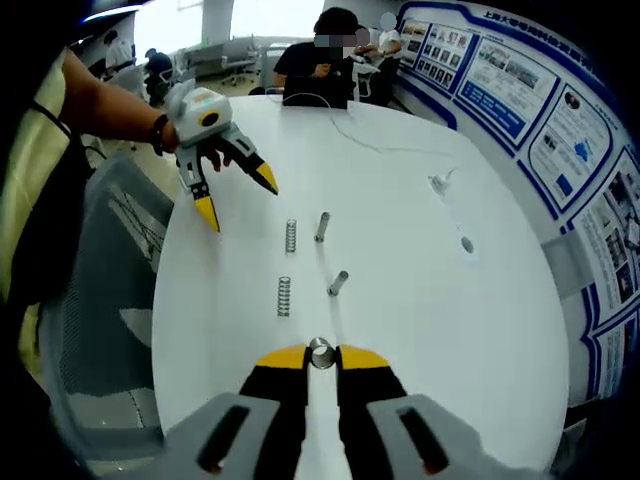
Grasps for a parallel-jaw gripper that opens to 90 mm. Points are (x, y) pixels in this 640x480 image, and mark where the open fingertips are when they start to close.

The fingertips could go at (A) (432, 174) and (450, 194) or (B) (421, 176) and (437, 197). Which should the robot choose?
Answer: A

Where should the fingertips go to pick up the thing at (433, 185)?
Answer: [[428, 181], [450, 186]]

